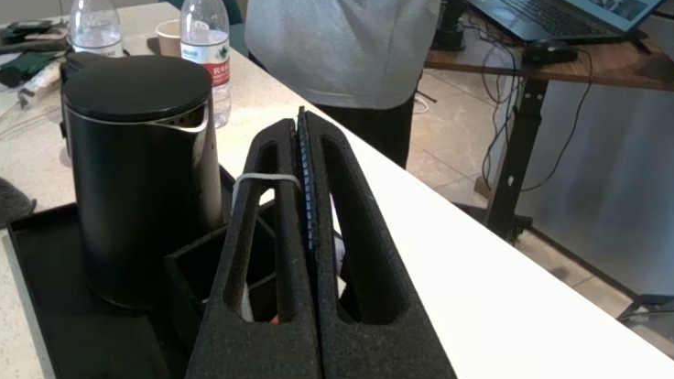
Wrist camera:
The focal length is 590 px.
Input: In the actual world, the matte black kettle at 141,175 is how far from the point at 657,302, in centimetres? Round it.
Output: roughly 130 cm
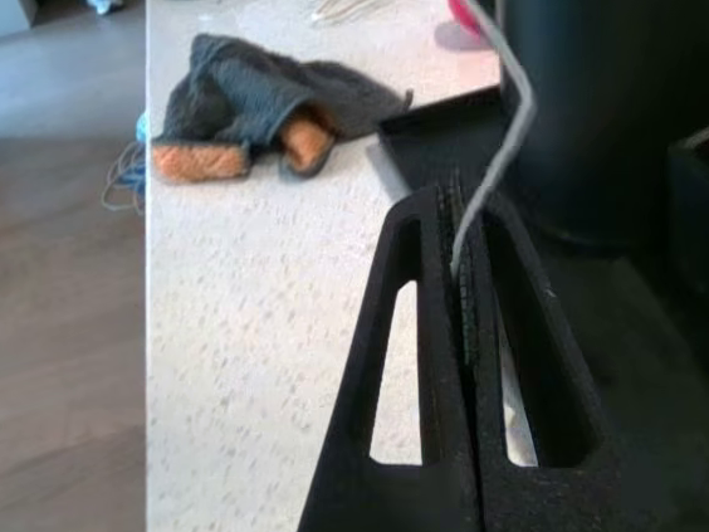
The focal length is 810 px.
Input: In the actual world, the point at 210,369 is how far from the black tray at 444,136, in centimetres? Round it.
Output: roughly 22 cm
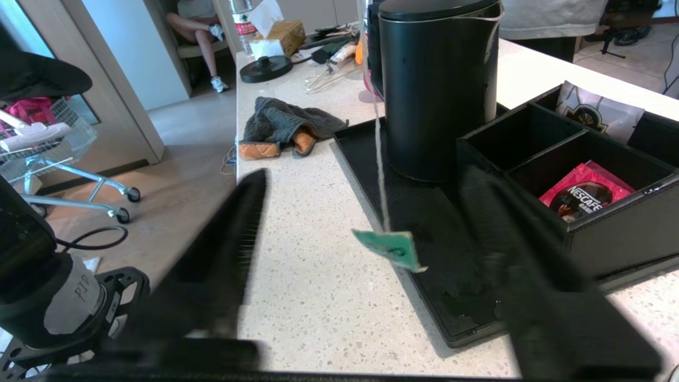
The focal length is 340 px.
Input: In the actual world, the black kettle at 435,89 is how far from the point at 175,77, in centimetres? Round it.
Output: roughly 375 cm
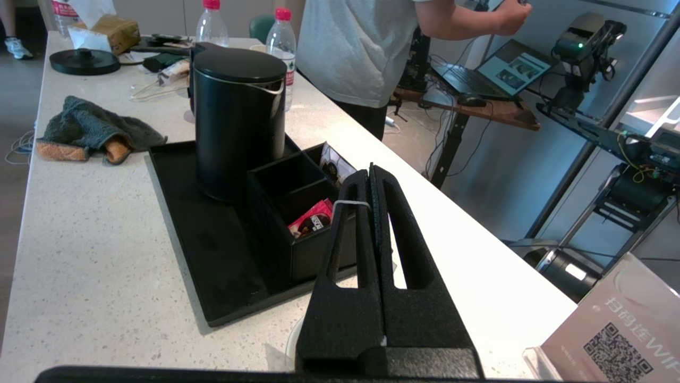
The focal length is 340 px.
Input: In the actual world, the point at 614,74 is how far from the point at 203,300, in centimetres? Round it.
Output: roughly 136 cm
